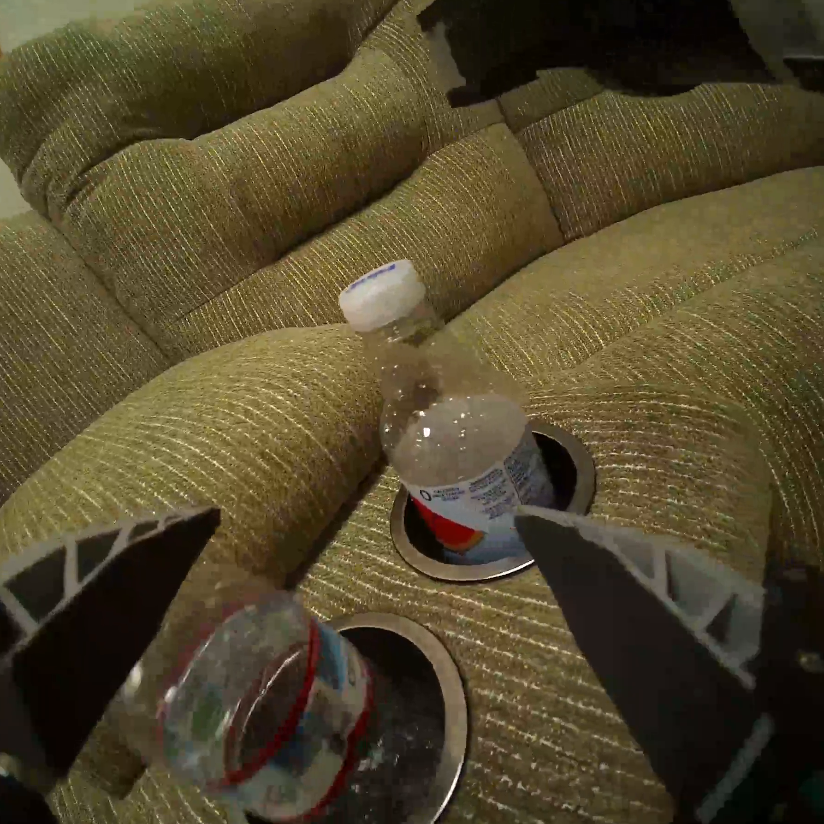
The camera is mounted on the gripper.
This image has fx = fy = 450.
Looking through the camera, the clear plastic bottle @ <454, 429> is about 18.5 centimeters away.
